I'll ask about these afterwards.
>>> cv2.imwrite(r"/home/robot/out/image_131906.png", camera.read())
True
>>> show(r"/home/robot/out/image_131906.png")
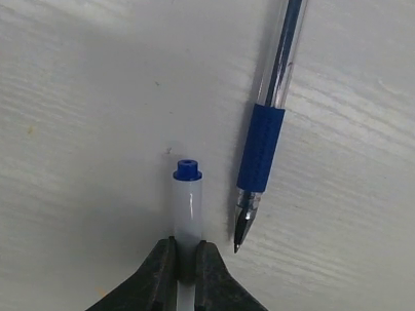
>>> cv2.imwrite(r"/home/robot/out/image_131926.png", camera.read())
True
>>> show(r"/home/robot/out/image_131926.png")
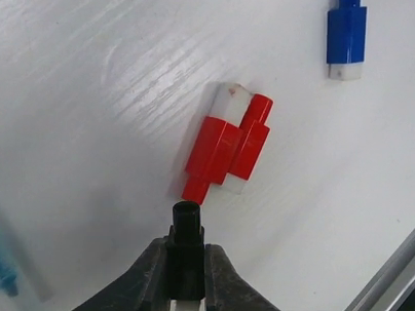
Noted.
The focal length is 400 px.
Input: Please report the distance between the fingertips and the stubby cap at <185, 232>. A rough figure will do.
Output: Roughly 16 mm
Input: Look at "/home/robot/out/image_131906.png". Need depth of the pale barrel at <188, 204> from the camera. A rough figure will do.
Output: Roughly 141 mm
